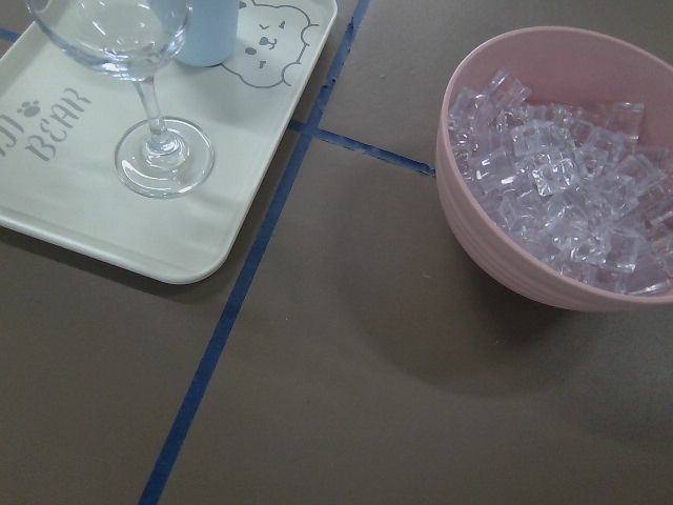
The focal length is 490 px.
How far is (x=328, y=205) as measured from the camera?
0.37 metres

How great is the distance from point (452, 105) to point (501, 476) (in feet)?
0.77

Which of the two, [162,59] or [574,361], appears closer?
[162,59]

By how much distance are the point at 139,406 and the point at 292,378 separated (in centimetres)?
9.3

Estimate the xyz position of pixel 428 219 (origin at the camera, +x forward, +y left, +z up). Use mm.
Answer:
(371, -69, 27)

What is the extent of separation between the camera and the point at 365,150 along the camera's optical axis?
15.38 inches

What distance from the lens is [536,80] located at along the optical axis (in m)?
0.36

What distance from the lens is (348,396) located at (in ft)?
1.01

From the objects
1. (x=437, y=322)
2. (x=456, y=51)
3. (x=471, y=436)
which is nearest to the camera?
(x=471, y=436)

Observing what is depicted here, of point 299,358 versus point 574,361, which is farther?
point 574,361

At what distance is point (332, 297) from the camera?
336 millimetres

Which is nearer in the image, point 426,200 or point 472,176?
point 472,176

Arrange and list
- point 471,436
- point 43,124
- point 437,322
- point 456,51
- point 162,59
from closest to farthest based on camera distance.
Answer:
point 162,59
point 471,436
point 437,322
point 43,124
point 456,51

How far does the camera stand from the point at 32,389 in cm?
28.9

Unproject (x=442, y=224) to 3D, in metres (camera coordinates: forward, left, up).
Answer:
(0.370, -0.080, 0.023)

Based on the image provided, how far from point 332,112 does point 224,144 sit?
0.09 m

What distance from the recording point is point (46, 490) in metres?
0.27

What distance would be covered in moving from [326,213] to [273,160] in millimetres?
60

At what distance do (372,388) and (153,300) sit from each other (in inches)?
6.05

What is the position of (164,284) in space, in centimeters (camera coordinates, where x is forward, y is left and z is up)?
(32.5, 11.4, -1.9)

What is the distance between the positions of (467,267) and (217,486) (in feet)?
0.72

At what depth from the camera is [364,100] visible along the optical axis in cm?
41.2

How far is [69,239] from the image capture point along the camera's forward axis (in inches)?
12.88
